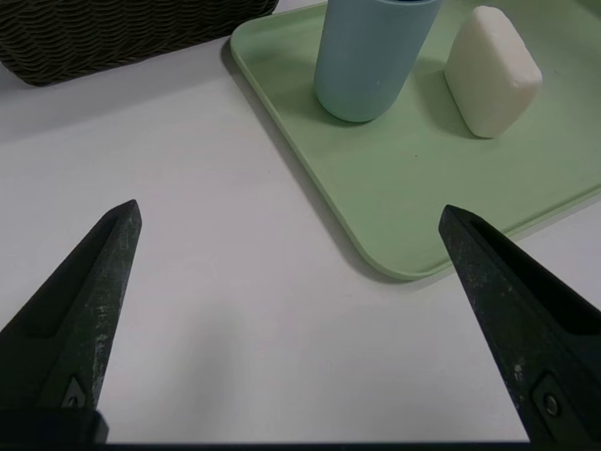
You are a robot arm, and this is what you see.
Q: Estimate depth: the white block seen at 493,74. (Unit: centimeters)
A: 28.5 centimeters
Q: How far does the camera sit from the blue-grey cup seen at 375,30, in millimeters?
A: 242 millimeters
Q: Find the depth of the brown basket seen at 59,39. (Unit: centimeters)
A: 28.6 centimeters
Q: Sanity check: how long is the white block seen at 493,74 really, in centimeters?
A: 8.4 centimeters
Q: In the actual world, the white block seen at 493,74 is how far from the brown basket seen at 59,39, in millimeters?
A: 311 millimeters
